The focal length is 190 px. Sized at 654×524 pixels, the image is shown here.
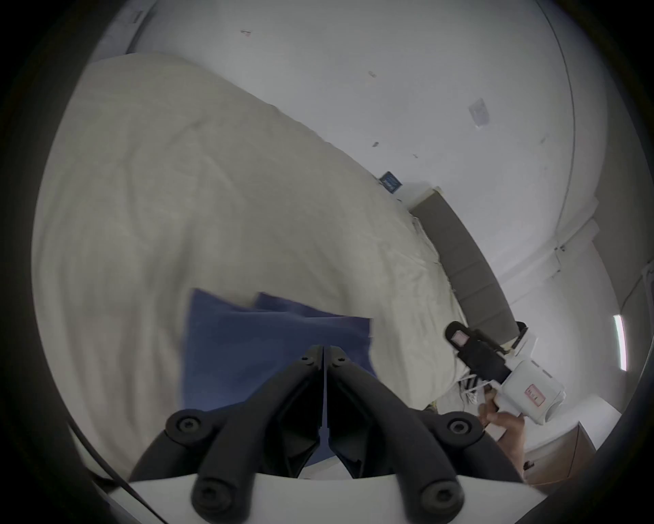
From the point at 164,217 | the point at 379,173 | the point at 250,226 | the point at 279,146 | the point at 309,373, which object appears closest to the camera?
the point at 309,373

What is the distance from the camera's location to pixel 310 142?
0.667 metres

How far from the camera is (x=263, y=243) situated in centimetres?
25.5

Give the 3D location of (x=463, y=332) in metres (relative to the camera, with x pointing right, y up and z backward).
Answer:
(0.207, -0.106, -0.237)

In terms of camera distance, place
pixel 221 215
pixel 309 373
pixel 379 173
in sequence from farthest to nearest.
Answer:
1. pixel 379 173
2. pixel 221 215
3. pixel 309 373

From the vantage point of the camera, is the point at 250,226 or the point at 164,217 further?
the point at 250,226

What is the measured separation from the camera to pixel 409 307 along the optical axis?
1.623ft

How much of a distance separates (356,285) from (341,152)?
0.888 meters

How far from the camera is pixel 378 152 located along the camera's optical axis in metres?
1.085

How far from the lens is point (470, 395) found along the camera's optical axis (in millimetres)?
1966

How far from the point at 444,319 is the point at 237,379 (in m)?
0.823

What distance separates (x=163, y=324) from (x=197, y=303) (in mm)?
40

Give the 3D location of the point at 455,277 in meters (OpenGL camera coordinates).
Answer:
(0.757, -0.084, -0.984)

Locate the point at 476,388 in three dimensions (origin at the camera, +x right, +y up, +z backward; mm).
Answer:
(2202, -1851, -1884)

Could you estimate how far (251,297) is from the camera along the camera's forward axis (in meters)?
0.204

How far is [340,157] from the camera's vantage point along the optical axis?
0.834 meters

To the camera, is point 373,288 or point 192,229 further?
point 373,288

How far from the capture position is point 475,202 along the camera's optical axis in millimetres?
1506

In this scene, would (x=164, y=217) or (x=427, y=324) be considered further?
(x=427, y=324)

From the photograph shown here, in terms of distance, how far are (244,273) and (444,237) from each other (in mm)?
1259

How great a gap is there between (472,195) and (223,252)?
6.660ft

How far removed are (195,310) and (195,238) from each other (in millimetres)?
84

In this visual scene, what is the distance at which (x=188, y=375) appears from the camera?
0.383 feet
